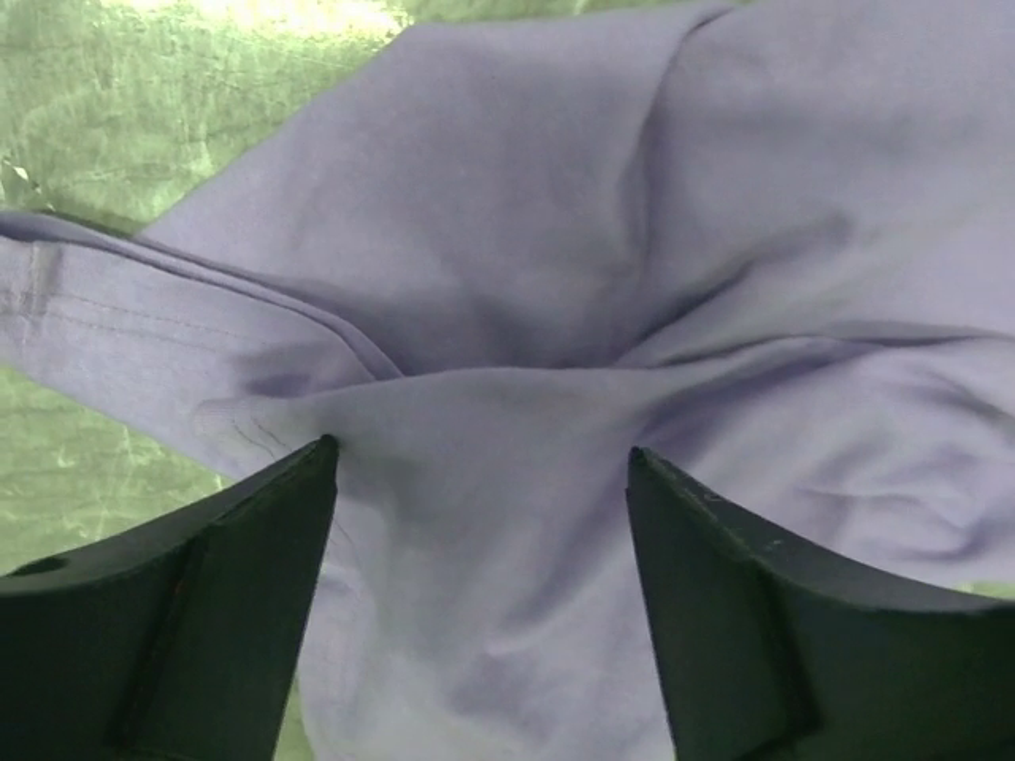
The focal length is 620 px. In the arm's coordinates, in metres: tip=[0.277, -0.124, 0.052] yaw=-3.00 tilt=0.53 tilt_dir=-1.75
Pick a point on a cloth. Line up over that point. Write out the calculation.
Cloth: at (476, 316)
Spot straight below the gripper: (476, 441)
Gap right in the picture ≈ 0.004 m
Gap up in the picture ≈ 0.026 m
Picture right, in the arm's axes = (cos(yaw), sin(yaw)) = (cos(-3.00), sin(-3.00)) = (-0.990, -0.141)
Picture up, in the arm's axes = (-sin(yaw), cos(yaw)) = (0.141, -0.990)
Move = gap right × picture right + gap up × picture up = 0.004 × (-0.990, -0.141) + 0.026 × (0.141, -0.990) = (0.000, -0.026) m
Target = tip + move = (0.277, -0.124) + (0.000, -0.026) = (0.277, -0.150) m
Length of the move = √(0.000² + (-0.026)²) = 0.026 m
Lined up before moving (within 0.02 m)? 0.026 ≥ 0.02, so no
